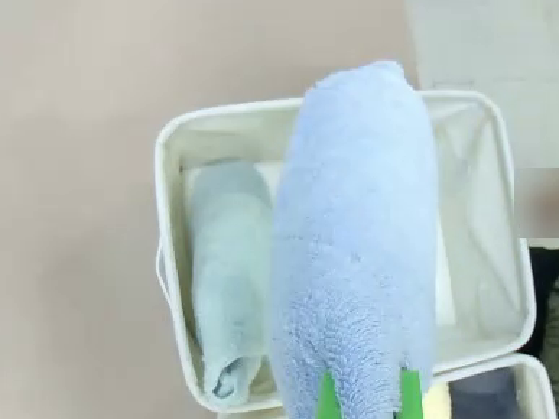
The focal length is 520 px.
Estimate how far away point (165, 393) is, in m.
0.476
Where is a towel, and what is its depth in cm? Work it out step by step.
Pixel: (356, 204)
Opposite edges: (270, 316), (433, 319)
Size in the image = sqrt((433 - 270)^2 + (319 - 316)^2) = 163 px
Physical size ≈ 5.3 cm
Depth = focal length * physical size / size in the image = 520 * 5.3 / 163 = 16.9 cm
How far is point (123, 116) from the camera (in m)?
0.479
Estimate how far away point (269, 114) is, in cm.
38.5
